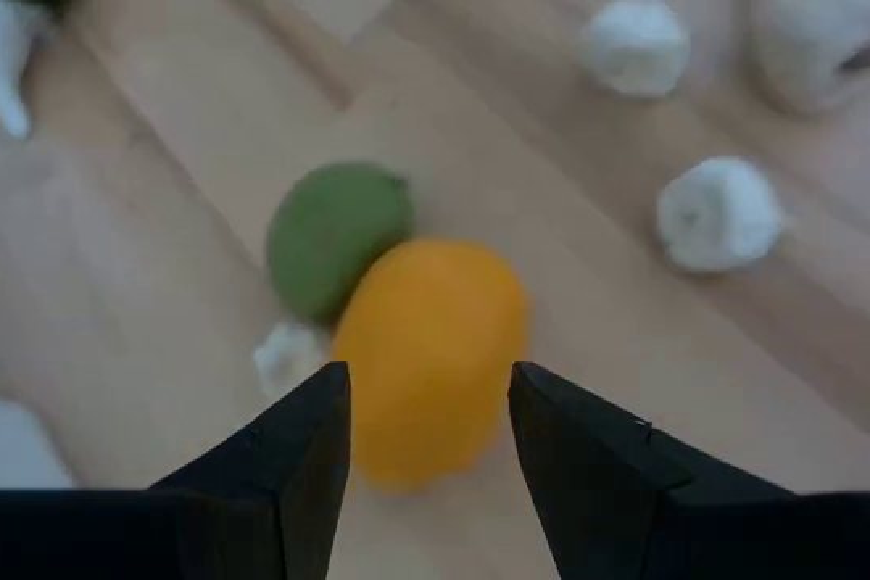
For the dull green fruit at (334, 237) versus the small whitish bulb at (289, 350) in the camera frame, the vertical direction is up.
In image coordinates, the gripper lies on the following side of the dull green fruit at (334, 237): right.
Along the image's vertical axis, the dull green fruit at (334, 237) is displaced from the orange fruit at (427, 358) in this direction: up.
If the robot picked up the small whitish bulb at (289, 350), it would carry it to the orange fruit at (427, 358) by moving it to the right in the frame.
